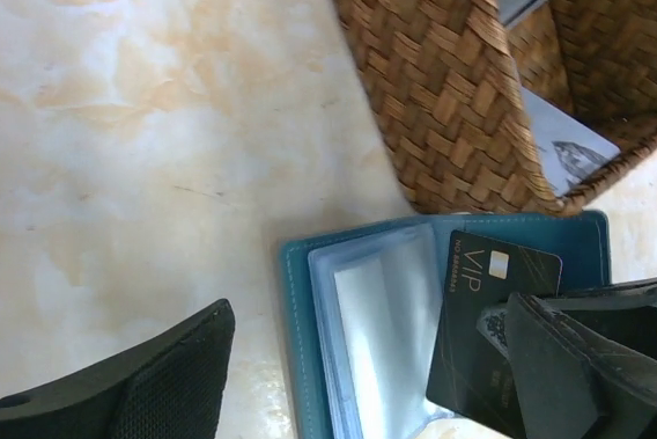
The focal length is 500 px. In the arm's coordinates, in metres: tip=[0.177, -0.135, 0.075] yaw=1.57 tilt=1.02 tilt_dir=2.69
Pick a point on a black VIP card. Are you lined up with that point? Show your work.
Black VIP card: pixel (496, 269)
Spot straight below the gripper: (292, 292)
Offset right in the picture ≈ 0.075 m
Offset up in the picture ≈ 0.009 m
Picture right, in the arm's axes = (cos(yaw), sin(yaw)) = (cos(1.57), sin(1.57)) = (0.001, 1.000)
Picture up, in the arm's axes = (-sin(yaw), cos(yaw)) = (-1.000, 0.001)
Move = offset right × picture right + offset up × picture up = 0.075 × (0.001, 1.000) + 0.009 × (-1.000, 0.001) = (-0.009, 0.075) m
Goal = tip + move = (0.177, -0.135) + (-0.009, 0.075) = (0.168, -0.060) m
Distance to move = √((-0.009)² + 0.075²) = 0.076 m
Lined up (within 0.02 m)? 0.076 ≥ 0.02, so no
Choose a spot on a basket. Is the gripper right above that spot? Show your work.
Basket: pixel (646, 37)
Spot straight below the gripper: (292, 292)
Offset right in the picture ≈ 0.181 m
Offset up in the picture ≈ 0.129 m
Picture right, in the arm's axes = (cos(yaw), sin(yaw)) = (cos(1.57), sin(1.57)) = (0.001, 1.000)
Picture up, in the arm's axes = (-sin(yaw), cos(yaw)) = (-1.000, 0.001)
Move = offset right × picture right + offset up × picture up = 0.181 × (0.001, 1.000) + 0.129 × (-1.000, 0.001) = (-0.129, 0.181) m
Goal = tip + move = (0.177, -0.135) + (-0.129, 0.181) = (0.048, 0.046) m
Distance to move = √((-0.129)² + 0.181²) = 0.222 m
Lined up (within 0.02 m)? 0.222 ≥ 0.02, so no
